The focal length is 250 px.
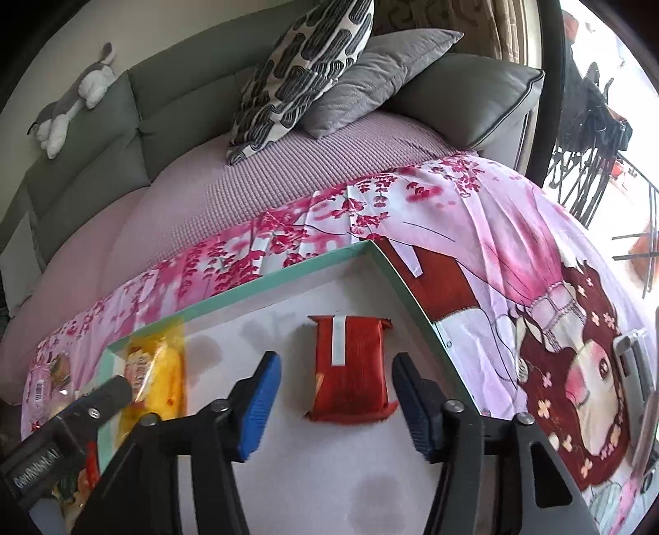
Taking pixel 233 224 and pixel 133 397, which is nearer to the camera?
pixel 133 397

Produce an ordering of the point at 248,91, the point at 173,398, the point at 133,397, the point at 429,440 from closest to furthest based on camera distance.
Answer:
1. the point at 429,440
2. the point at 133,397
3. the point at 173,398
4. the point at 248,91

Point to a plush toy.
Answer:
(74,98)

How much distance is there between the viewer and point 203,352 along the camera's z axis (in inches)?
7.54

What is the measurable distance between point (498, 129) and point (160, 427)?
0.555 m

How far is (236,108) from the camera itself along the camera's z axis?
0.390 meters

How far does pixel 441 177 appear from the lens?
0.900 ft

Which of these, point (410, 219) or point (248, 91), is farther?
point (248, 91)

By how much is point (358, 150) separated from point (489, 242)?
24.6 centimetres

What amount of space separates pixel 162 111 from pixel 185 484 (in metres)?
0.980

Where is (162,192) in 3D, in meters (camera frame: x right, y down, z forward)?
(-0.367, -0.209, 0.423)

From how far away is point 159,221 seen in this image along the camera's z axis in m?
0.347

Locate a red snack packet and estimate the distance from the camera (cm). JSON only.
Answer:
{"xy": [350, 366], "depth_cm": 14.1}

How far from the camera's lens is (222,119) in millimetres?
606

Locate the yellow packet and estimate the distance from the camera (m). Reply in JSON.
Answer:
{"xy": [154, 378], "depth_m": 0.138}

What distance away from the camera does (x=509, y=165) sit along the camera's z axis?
1.343ft

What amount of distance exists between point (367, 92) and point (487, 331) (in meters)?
0.433

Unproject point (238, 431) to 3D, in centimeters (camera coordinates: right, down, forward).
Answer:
(-2.9, 4.3, 6.4)

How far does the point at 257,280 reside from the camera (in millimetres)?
192

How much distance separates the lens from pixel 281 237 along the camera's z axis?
0.260m
